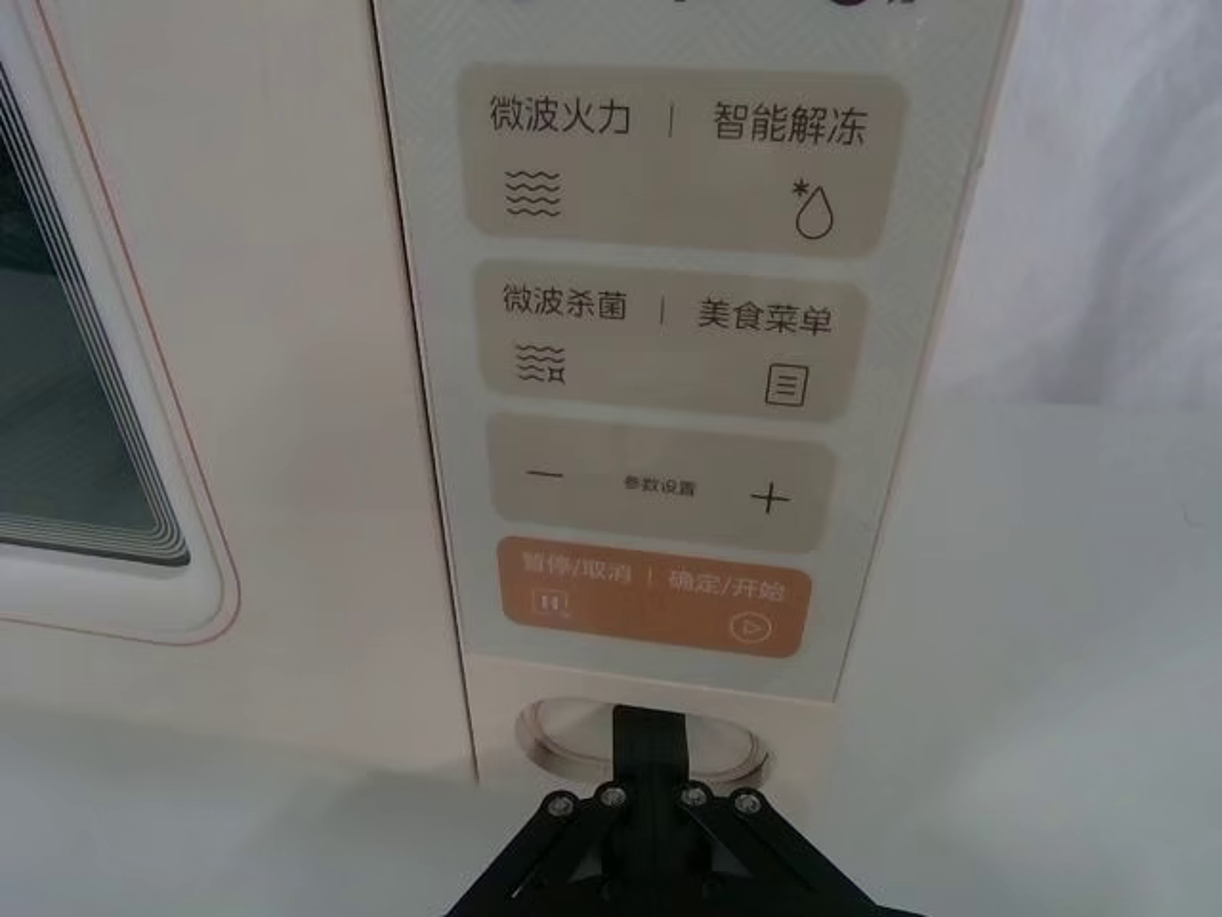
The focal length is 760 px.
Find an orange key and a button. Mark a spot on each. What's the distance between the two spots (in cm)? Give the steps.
Orange key: at (650, 598), depth ≈ 14.2 cm
Button: at (720, 744), depth ≈ 16.3 cm
Gap across the image ≈ 3.9 cm
Depth gap = 16.3 - 14.2 = 2.1 cm
Distance = sqrt(gap across the image^2 + depth gap^2) = sqrt(3.9^2 + 2.1^2) = 4.4 cm
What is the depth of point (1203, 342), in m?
0.436
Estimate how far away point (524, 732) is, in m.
0.172
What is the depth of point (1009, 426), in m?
0.368
